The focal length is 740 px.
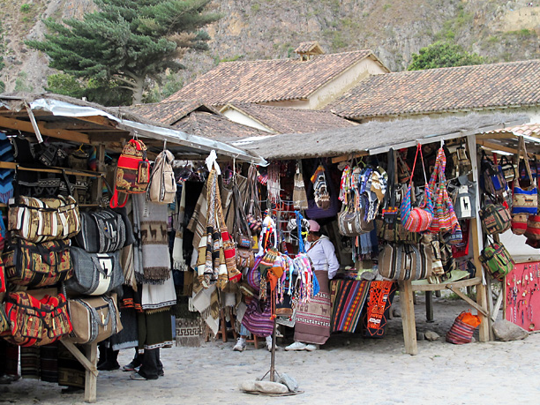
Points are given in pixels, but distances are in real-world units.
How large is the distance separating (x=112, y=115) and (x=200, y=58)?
2098 inches

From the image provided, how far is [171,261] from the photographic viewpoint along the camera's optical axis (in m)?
7.23

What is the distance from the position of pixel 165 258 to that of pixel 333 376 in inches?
94.5

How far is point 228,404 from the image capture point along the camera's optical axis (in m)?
6.44

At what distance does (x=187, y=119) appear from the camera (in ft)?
59.7

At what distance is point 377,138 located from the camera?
8.61m

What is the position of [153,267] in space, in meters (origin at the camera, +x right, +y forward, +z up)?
(-1.02, 6.46, -0.57)

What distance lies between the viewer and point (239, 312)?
9020 millimetres

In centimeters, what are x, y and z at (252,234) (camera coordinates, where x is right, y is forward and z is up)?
(-18, 758, -33)

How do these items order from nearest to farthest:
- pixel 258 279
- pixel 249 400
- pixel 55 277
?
pixel 55 277, pixel 249 400, pixel 258 279

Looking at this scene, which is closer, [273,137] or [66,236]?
[66,236]

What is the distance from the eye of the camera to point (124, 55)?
33463 mm

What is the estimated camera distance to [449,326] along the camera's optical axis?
36.2 feet

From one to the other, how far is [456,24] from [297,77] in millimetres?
27729

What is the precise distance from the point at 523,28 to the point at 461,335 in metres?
42.1

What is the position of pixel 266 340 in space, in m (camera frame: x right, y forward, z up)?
(-0.04, 9.29, -1.73)

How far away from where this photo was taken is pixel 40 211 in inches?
217

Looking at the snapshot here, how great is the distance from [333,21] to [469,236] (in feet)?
173

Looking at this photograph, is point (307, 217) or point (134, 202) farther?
point (307, 217)

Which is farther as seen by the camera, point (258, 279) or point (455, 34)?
point (455, 34)

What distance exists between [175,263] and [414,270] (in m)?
2.94

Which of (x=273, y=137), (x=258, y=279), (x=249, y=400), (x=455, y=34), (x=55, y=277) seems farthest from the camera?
(x=455, y=34)

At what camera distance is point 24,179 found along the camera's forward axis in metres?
5.85
